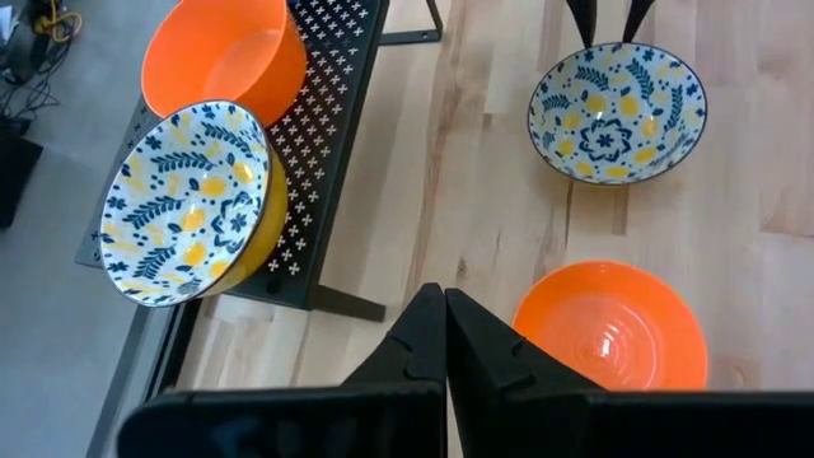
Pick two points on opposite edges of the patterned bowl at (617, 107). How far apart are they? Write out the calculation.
Real size ≈ 11.0 cm
Edge pixels: (617, 43), (617, 183)
Size in pixels = 183 − 43 = 140 px
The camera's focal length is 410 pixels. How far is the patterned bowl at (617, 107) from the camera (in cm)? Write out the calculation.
Distance = focal length × real size ÷ size in pixels = 410 × 11.0 ÷ 140 = 32.2 cm
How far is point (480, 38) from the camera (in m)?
0.43
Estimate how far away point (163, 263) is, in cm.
25.1
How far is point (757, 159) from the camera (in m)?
0.31
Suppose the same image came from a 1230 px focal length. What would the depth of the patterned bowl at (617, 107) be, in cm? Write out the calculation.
Distance = focal length × real size ÷ size in pixels = 1230 × 11.0 ÷ 140 = 96.6 cm
